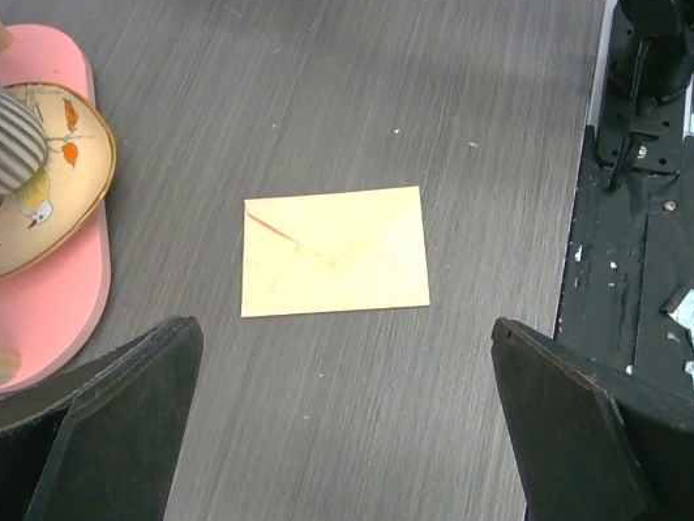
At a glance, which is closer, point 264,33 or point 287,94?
point 287,94

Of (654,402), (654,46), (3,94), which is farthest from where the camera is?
(3,94)

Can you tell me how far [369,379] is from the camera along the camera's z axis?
407 millimetres

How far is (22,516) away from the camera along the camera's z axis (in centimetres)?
6.9

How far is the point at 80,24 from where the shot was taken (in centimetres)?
59.0

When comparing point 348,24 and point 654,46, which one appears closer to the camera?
point 654,46

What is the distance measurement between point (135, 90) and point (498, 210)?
1.293ft

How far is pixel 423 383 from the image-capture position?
1.316 ft

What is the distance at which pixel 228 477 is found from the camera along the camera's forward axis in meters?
0.393

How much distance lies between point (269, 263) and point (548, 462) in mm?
365

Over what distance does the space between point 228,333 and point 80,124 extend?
0.243 metres

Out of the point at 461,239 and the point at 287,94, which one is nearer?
the point at 461,239

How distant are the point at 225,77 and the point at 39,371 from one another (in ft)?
1.077

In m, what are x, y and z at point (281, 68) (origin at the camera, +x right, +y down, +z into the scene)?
(-0.068, -0.198, 0.532)

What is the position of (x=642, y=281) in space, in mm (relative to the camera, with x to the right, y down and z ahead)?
(240, 17, 407)

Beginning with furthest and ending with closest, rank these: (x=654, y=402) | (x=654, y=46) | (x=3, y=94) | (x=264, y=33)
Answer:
1. (x=264, y=33)
2. (x=3, y=94)
3. (x=654, y=46)
4. (x=654, y=402)

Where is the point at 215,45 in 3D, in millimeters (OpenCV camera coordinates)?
(-141, -232, 554)

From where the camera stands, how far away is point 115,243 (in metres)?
0.479

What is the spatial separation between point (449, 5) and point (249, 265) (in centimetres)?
34.6

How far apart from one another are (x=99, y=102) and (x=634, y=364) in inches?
22.18

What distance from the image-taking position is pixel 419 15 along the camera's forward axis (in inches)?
21.18

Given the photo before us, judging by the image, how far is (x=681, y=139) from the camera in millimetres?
443

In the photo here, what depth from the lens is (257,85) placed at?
528 mm
